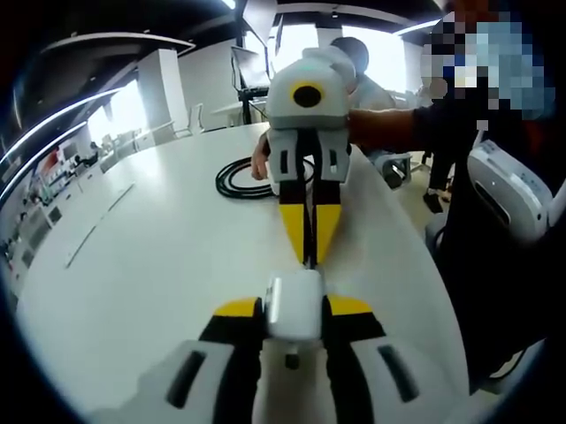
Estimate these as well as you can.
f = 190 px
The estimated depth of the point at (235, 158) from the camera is 39 cm.
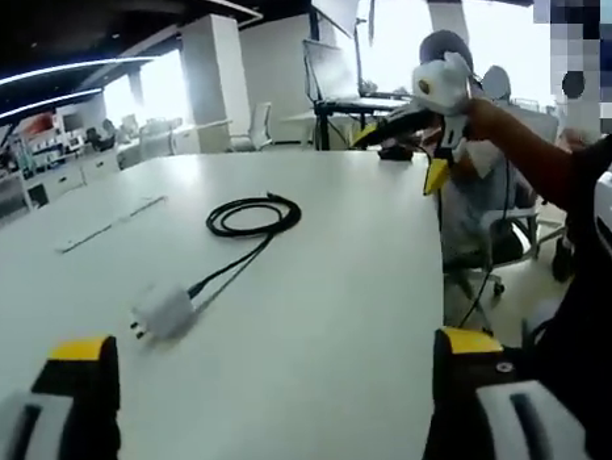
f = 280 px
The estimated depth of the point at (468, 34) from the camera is 314 cm.
